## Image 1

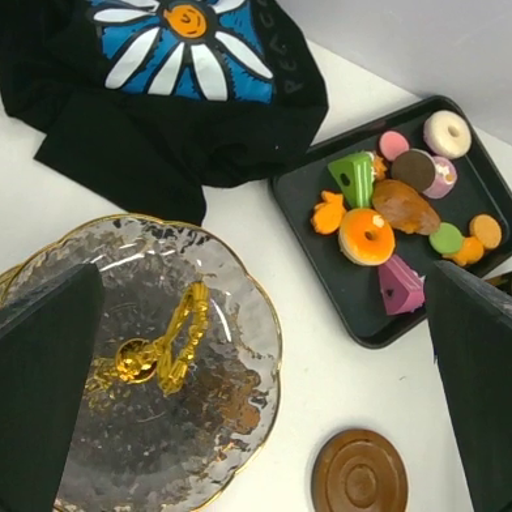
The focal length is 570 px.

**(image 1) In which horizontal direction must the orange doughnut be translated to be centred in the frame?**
Left.

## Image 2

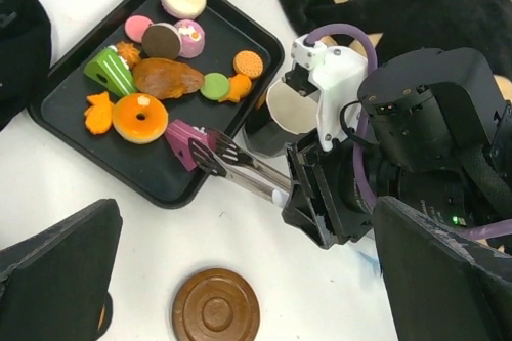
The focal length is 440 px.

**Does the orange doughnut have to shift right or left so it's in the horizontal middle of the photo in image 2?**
Right.

